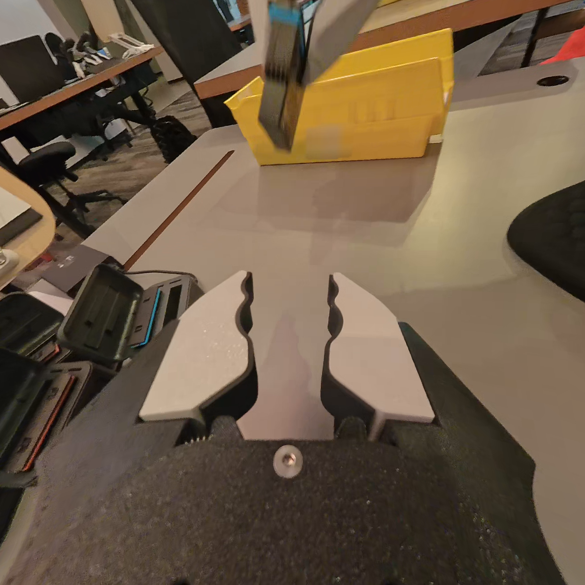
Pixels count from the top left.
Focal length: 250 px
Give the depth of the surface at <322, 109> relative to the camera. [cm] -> 32.0 cm.
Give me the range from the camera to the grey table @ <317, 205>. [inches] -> 12.7 in.
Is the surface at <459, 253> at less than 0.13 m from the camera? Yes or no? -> No.
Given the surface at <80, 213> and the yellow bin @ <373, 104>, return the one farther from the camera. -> The surface at <80, 213>.
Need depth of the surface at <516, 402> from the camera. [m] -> 0.147 m.
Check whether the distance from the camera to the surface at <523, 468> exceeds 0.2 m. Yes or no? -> No.
